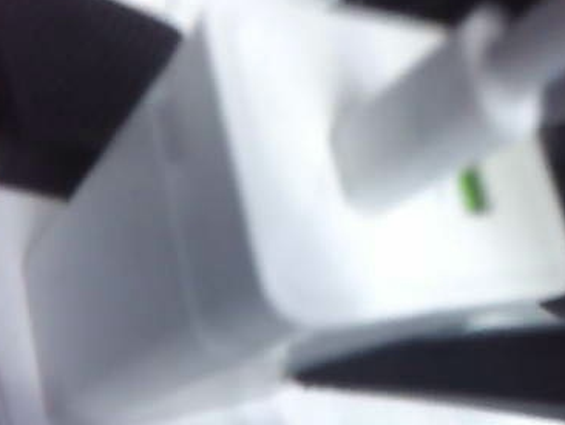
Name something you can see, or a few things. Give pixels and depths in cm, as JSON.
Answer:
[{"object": "charger", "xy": [226, 237], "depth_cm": 5.8}]

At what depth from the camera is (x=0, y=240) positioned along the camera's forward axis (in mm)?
111

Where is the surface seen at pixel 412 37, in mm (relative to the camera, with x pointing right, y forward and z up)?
(13, 68, 17)

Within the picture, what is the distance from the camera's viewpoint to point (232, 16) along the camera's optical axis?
0.058 m

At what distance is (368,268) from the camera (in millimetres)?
59

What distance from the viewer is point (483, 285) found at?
6.6 cm

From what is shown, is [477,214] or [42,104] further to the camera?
[42,104]

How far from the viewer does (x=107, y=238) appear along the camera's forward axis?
81mm

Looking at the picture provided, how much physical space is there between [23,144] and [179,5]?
96 millimetres

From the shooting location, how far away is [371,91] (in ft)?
0.205

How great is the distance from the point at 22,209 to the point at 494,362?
2.99 inches

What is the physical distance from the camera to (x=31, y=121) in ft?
0.313

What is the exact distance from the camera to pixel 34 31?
101 millimetres

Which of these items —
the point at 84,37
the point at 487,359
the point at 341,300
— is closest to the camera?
the point at 341,300

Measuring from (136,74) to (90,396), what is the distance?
4.7 cm

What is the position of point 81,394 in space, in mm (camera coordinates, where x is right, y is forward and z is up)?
(-27, 94, -24)

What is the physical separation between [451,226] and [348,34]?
0.066 feet

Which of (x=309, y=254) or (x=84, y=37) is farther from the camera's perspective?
(x=84, y=37)
